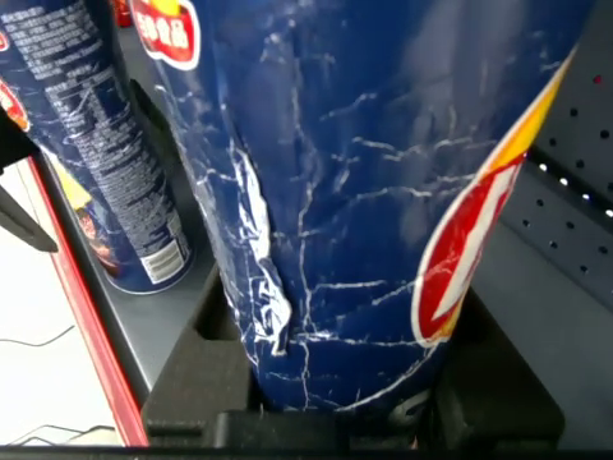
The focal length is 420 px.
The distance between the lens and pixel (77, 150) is 20 cm.
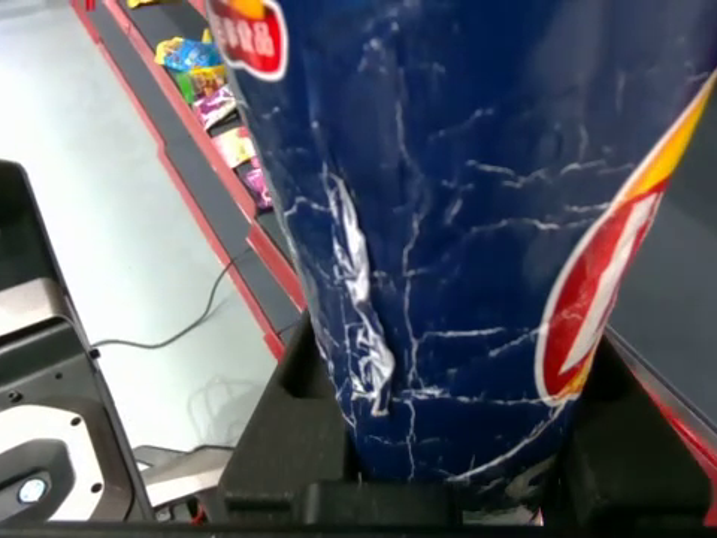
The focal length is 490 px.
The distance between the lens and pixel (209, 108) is 91 cm.
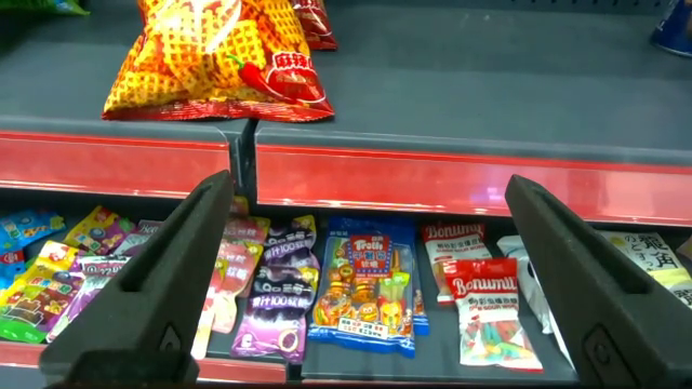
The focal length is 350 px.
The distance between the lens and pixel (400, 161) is 20 cm.
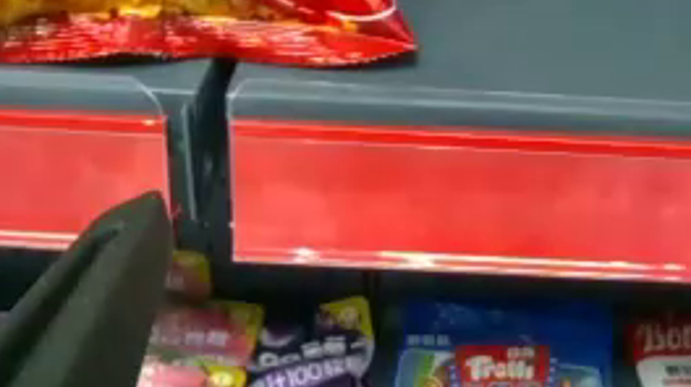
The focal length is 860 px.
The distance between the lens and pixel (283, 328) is 60 cm.
